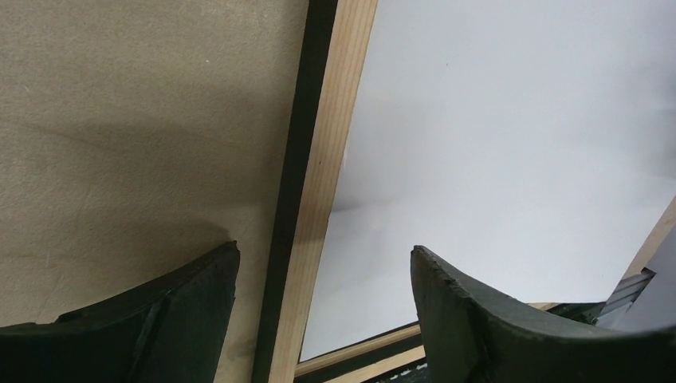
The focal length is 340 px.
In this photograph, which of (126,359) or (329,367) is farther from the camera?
(329,367)

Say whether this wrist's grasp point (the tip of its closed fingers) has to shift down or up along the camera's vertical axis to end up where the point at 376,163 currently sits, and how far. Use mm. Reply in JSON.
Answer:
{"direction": "up", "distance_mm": 39}

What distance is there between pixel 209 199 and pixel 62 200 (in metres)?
0.045

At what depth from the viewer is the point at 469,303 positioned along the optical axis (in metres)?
0.084

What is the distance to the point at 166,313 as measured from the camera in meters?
0.084

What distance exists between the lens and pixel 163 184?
0.122 m

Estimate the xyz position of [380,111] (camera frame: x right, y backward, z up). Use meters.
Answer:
(0.017, -0.154, 0.037)

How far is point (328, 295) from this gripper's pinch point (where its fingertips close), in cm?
5.4

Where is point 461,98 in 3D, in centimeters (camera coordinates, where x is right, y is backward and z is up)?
(6.1, -17.6, 4.9)

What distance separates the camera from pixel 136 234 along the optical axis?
126mm

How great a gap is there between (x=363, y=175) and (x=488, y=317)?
0.100 metres

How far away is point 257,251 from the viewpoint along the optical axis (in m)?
0.157

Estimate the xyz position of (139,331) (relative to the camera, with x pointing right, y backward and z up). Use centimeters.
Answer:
(-4.4, -7.3, -2.9)

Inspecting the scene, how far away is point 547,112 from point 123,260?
0.244 metres

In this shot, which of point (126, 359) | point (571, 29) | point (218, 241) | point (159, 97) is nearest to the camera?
point (126, 359)

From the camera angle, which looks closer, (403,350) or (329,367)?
(329,367)

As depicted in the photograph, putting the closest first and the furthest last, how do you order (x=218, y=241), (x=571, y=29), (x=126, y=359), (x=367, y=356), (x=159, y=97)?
(x=126, y=359) → (x=159, y=97) → (x=218, y=241) → (x=571, y=29) → (x=367, y=356)

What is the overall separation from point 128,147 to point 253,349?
0.125 meters

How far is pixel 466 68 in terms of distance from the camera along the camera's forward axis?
0.552 feet

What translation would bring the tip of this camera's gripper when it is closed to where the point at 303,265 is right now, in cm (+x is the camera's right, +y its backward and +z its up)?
(-1.0, -0.6, -0.8)

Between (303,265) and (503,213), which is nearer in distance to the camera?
(303,265)

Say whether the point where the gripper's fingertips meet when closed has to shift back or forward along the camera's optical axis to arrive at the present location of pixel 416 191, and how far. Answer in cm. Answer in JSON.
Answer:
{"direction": "forward", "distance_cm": 4.1}

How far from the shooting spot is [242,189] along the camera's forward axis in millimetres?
139

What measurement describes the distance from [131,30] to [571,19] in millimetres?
217

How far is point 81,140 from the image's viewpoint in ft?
0.342

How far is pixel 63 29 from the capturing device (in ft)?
0.299

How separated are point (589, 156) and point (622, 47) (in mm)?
81
